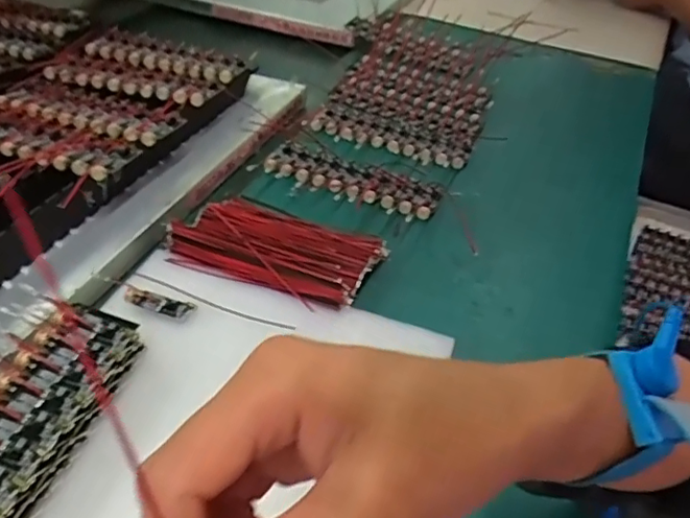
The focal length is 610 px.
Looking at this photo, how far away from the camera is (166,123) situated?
481 mm

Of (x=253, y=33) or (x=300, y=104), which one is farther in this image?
(x=253, y=33)

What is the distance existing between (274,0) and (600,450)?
0.777m

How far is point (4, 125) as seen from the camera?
0.472 metres

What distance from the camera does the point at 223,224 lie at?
448 mm

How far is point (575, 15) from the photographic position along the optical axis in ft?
3.295

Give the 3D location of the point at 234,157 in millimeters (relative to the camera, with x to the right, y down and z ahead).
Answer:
(-97, -89, 534)

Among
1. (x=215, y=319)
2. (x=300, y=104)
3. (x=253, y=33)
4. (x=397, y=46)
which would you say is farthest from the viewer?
(x=253, y=33)

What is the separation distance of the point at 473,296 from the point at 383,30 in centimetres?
47.0

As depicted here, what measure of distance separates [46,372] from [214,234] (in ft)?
0.515

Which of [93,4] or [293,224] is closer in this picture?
[293,224]

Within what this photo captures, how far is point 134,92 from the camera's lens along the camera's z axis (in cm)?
52.4

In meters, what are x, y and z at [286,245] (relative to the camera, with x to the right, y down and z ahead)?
(-0.042, -0.009, 0.437)

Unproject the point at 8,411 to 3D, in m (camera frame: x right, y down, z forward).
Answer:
(-0.166, 0.076, 0.300)

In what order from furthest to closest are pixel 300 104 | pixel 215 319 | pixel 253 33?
pixel 253 33, pixel 300 104, pixel 215 319

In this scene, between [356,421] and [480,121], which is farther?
[480,121]

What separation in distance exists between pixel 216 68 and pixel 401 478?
1.661 ft

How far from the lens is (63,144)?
454 millimetres

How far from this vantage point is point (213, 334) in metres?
0.379

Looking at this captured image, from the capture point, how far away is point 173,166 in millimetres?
522

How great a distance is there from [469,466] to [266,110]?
1.667 feet

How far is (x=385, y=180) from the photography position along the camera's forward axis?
527 millimetres

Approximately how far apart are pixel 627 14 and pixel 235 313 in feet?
2.975
